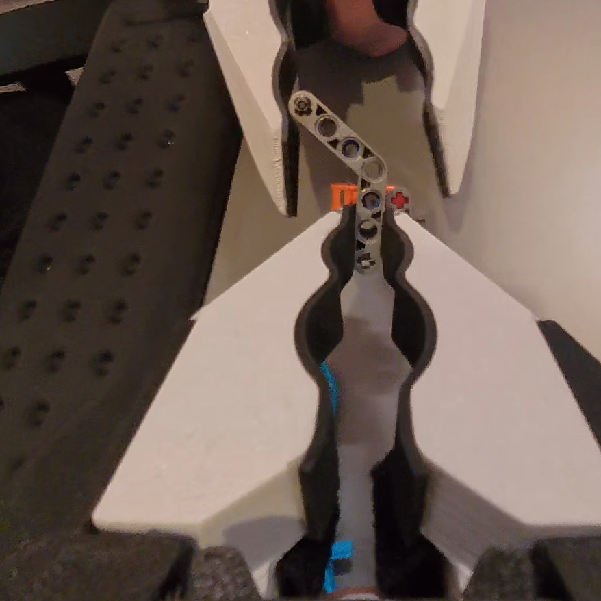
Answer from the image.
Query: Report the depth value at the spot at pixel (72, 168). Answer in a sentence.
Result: The spot at pixel (72, 168) appears at a camera distance of 28.3 cm.
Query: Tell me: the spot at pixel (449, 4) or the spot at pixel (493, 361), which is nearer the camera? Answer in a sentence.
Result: Of the spot at pixel (493, 361) and the spot at pixel (449, 4), the one nearer the lens is the spot at pixel (493, 361).
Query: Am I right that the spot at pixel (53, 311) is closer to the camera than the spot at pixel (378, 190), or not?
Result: No.
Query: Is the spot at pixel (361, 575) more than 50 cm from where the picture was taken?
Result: No.
